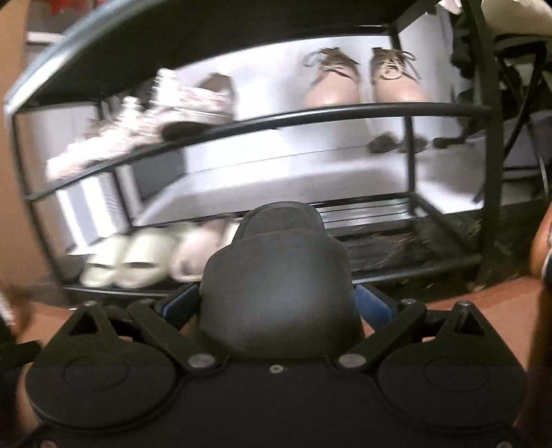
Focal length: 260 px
Query: Give the depth of point x=273, y=41 relative to the camera. I need it in centimeters.
Result: Roughly 42.9cm.
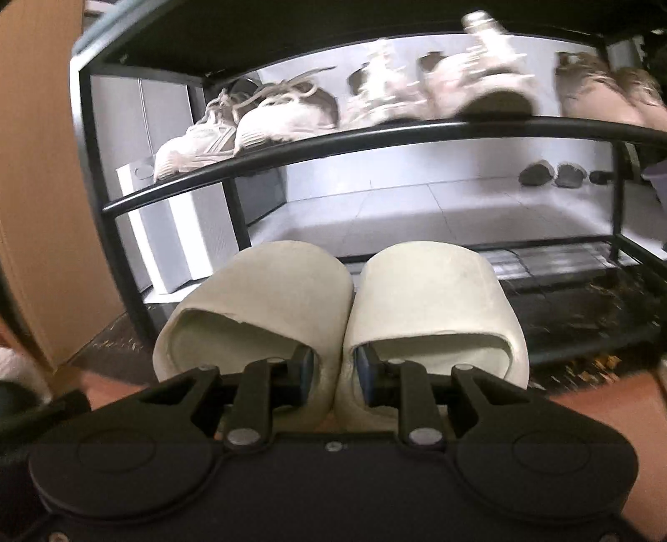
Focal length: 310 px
Query: Give the depth of point x=184, y=178 relative to the camera. I need it in centimeters.
Result: Roughly 23.2cm.
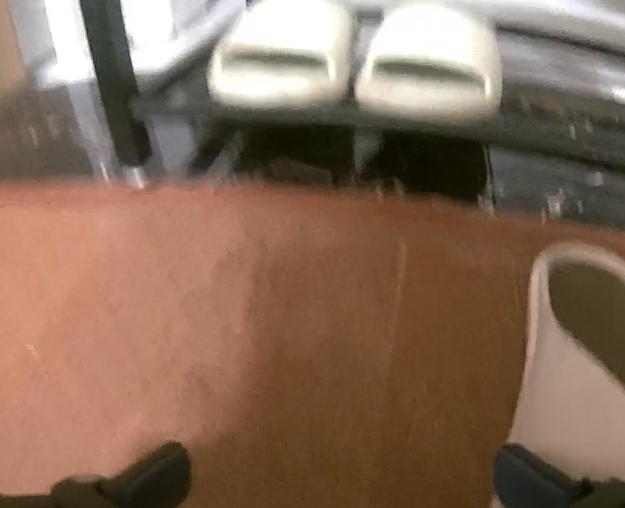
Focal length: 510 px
Query: Give the depth of point x=333, y=378 relative to the camera. I need it in centimeters.
Result: Roughly 21.2cm.
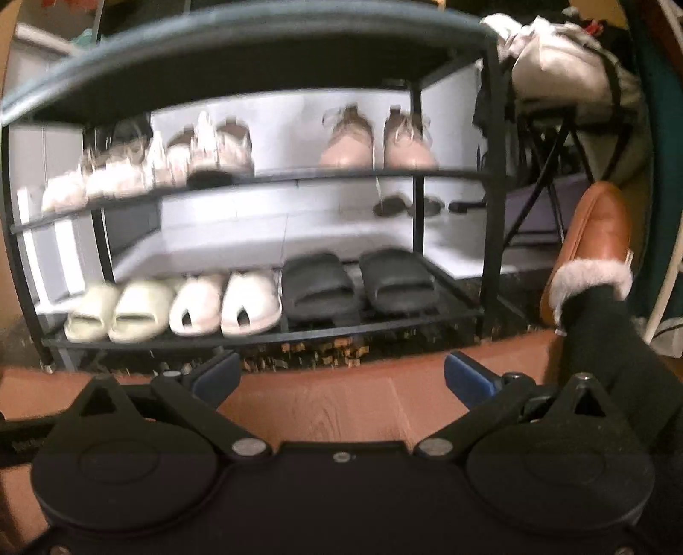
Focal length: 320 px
Query: Give the depth of point x=361, y=154 relative to the camera. I need it in centimeters.
Result: Roughly 39.6cm.
